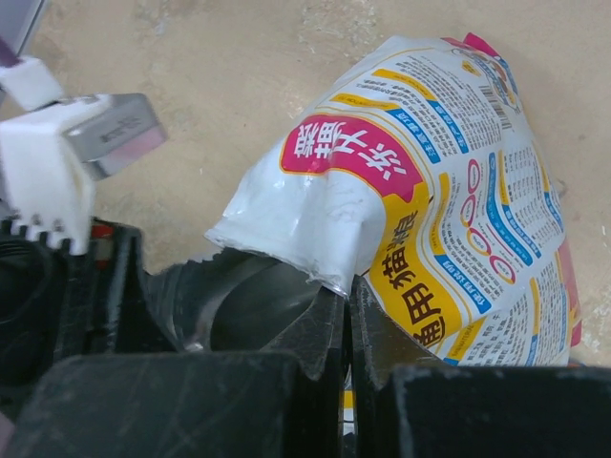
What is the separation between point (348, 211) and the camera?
0.143 metres

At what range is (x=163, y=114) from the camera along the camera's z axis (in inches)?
19.98

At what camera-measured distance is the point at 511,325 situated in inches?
7.88

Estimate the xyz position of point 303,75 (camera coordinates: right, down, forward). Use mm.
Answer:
(-2, -166, 453)

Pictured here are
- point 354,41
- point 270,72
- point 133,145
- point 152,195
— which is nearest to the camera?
point 133,145

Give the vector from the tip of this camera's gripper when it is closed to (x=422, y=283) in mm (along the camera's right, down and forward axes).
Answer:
(35, -5, 24)

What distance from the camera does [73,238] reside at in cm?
18.6

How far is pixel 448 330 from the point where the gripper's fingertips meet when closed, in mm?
54

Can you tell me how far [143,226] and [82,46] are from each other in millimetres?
233

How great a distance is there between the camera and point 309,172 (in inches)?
6.52

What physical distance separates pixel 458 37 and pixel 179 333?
1.219 feet

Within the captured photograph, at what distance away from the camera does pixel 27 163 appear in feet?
0.611

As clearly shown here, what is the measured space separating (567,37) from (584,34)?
0.015 metres

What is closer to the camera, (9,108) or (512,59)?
(512,59)

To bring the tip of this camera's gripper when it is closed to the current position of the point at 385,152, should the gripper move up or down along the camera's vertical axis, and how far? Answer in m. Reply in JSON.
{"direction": "up", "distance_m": 0.059}

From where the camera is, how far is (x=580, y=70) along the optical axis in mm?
369

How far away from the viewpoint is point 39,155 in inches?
7.15

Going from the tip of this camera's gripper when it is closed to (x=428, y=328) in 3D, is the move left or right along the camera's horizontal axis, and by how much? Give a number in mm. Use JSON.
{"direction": "right", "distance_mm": 36}

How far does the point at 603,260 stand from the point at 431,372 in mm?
440

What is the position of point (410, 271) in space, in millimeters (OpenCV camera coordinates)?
(45, 18, 171)

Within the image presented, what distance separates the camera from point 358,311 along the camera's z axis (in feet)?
0.345

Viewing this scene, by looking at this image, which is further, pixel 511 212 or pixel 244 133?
pixel 244 133

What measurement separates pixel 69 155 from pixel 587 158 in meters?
0.416

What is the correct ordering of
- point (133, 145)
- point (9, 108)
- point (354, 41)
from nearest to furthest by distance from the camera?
point (133, 145) < point (354, 41) < point (9, 108)

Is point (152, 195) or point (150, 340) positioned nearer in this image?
point (150, 340)

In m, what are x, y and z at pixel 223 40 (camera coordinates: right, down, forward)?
(-0.090, -0.212, 0.479)

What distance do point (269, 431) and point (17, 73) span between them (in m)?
0.221
